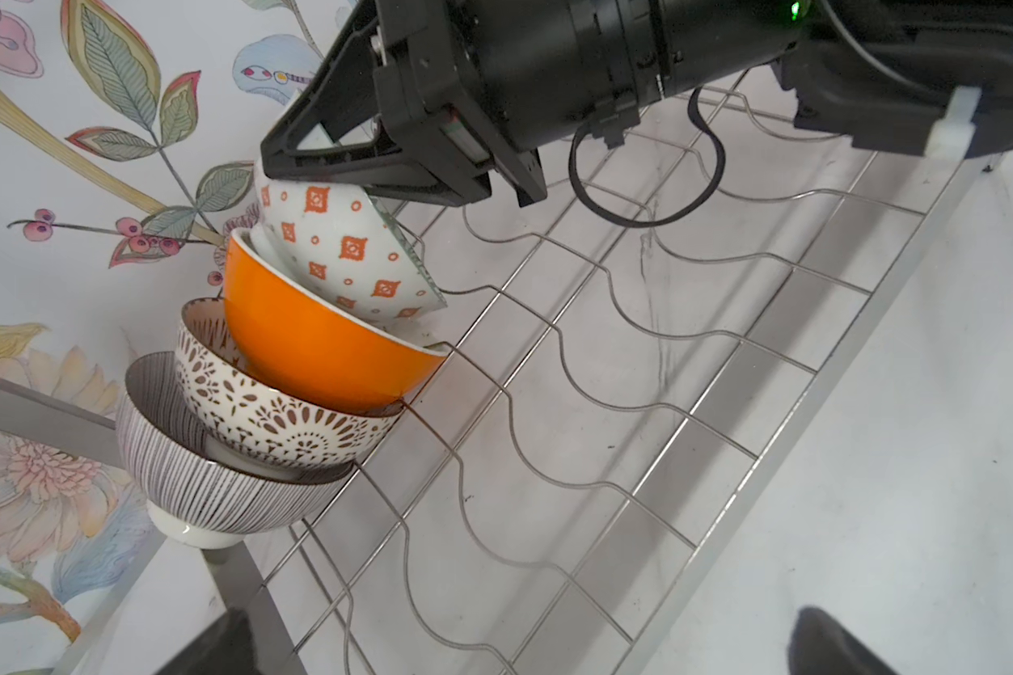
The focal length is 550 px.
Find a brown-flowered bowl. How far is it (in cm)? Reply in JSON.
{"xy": [270, 424], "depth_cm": 22.9}
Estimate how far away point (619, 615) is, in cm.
23.7
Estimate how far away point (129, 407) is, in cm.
22.5
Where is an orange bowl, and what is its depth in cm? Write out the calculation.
Position in the image: (314, 351)
Edge pixels: (224, 287), (405, 394)
Size in the image = sqrt((405 - 224)**2 + (394 - 287)**2) = 210 px
Physical size ~ 9.2 cm
Depth = focal length * physical size / size in the image = 550 * 9.2 / 210 = 24.1 cm
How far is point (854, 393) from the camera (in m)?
0.24
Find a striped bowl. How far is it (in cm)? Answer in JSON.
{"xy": [211, 502], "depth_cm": 22.6}
